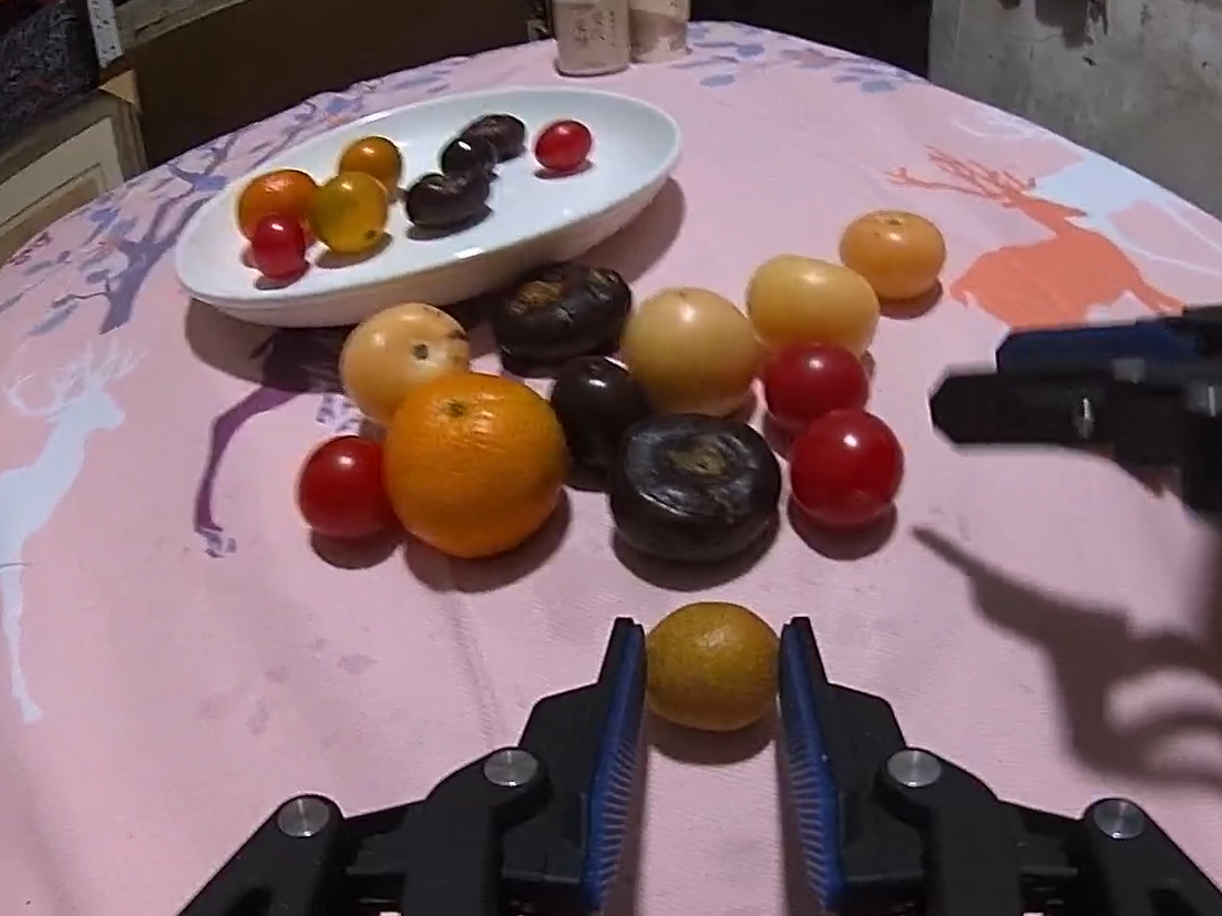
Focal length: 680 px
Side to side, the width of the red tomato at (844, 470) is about 28 mm.
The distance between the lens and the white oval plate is 199 mm.
